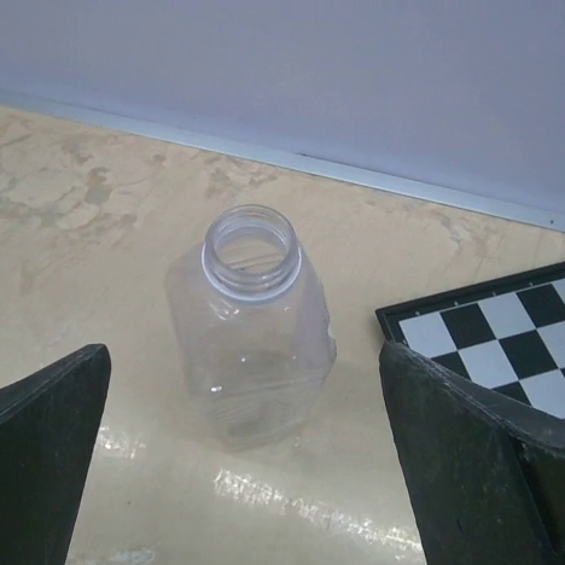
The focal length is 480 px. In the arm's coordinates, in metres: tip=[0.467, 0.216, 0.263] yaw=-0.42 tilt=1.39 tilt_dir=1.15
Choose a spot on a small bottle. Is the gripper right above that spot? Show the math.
Small bottle: pixel (257, 353)
Going straight down, the gripper lands at: (254, 476)
Error right in the image ≈ 0.004 m
Error up in the image ≈ 0.026 m
Image right, in the arm's axes = (cos(yaw), sin(yaw)) = (cos(-0.42), sin(-0.42)) = (0.913, -0.408)
Image up, in the arm's axes = (-sin(yaw), cos(yaw)) = (0.408, 0.913)
Move = error right * image right + error up * image up = 0.004 * (0.913, -0.408) + 0.026 * (0.408, 0.913) = (0.014, 0.022) m
New position = tip + move = (0.467, 0.216) + (0.014, 0.022) = (0.481, 0.238) m
Distance to move = sqrt(0.014^2 + 0.022^2) = 0.026 m
Lined up (within 0.02 m)? 0.026 >= 0.02, so no
